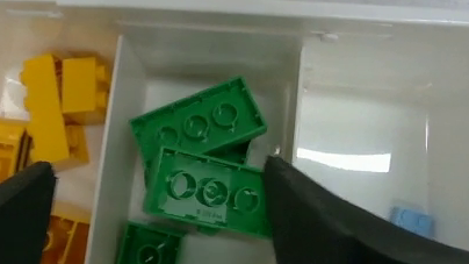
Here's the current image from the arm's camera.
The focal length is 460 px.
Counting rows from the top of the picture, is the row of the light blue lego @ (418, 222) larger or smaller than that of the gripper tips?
Larger.
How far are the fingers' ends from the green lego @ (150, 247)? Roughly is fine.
107mm.
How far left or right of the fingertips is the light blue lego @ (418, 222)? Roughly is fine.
Right by 130mm.
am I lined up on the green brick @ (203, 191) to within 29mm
Nope.
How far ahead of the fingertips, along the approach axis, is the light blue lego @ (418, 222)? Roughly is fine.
24mm.
